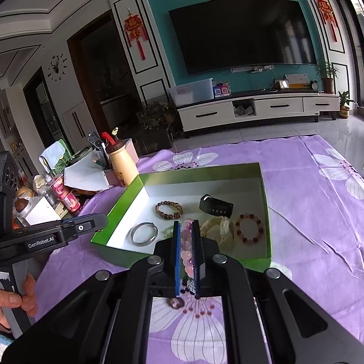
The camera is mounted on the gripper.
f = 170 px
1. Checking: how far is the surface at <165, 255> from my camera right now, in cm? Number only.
8.9
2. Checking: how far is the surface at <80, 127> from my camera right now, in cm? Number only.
246.7
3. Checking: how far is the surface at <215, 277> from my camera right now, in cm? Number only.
7.2
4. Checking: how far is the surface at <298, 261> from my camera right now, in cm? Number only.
19.2
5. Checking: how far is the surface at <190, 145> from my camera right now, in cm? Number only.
179.9
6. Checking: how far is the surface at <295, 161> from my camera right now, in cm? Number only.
38.7
